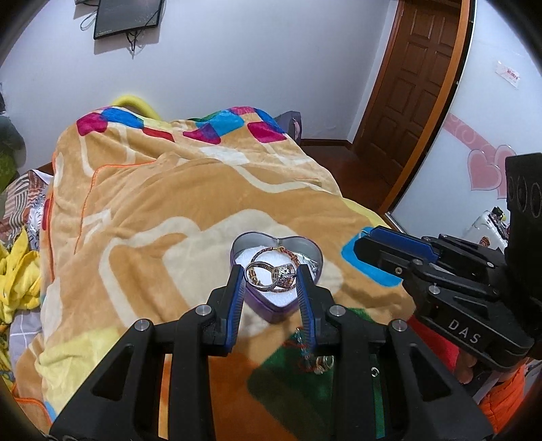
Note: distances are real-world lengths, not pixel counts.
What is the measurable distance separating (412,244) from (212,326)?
5.67 inches

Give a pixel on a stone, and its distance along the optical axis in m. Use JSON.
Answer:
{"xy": [274, 275], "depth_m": 0.210}

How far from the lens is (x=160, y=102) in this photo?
103.6 cm

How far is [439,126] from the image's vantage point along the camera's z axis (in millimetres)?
754

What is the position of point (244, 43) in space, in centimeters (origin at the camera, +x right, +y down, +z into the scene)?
(-17.7, -112.0, 98.2)

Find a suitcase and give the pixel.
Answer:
(488, 224)

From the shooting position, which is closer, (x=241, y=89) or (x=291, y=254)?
(x=291, y=254)

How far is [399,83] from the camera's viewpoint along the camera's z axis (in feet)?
4.309

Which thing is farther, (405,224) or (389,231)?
(405,224)

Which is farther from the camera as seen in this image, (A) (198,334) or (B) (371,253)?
(B) (371,253)

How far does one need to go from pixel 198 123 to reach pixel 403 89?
1.765 metres

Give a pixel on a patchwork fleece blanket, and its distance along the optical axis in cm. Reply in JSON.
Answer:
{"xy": [152, 204], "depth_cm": 25.2}

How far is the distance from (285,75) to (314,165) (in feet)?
3.694

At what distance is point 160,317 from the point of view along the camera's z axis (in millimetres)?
166

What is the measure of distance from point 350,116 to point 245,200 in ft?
6.810

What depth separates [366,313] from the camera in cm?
19.5

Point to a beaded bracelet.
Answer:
(278,251)

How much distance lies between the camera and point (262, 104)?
1398mm

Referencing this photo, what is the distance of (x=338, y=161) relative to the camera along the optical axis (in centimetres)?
183.7

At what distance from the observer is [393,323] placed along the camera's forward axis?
0.065 m

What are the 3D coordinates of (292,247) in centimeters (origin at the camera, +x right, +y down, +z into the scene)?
(2.4, 3.4, 24.5)

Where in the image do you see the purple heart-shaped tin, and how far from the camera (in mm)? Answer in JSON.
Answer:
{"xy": [281, 310], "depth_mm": 175}

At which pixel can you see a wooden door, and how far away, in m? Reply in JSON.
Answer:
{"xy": [417, 85], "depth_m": 1.171}
